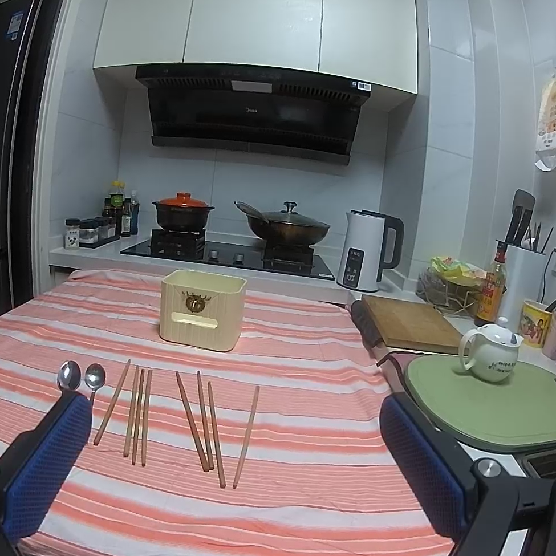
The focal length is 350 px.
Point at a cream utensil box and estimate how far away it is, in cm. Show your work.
Position in the image: (200, 304)
Endpoints: (160, 304), (242, 316)
Size in the image = √((242 - 160)² + (316 - 304)²) = 83 px
True size ≈ 16.7 cm
Distance = focal length · true size / size in the image = 350 · 16.7 / 83 = 70.4 cm
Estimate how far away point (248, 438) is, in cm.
44.8
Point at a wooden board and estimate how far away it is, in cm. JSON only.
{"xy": [409, 325], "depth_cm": 71.4}
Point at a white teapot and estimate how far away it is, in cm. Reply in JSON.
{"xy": [491, 346], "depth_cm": 46.6}
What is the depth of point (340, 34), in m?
0.998
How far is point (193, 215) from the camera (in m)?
1.311
